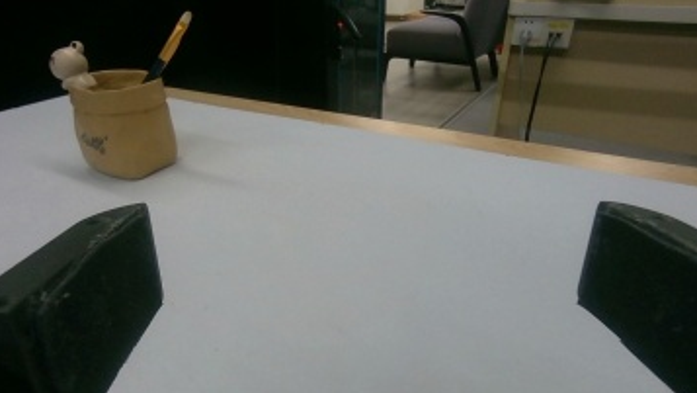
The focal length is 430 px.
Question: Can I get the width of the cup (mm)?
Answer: ~79 mm

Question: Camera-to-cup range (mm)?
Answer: ~345 mm

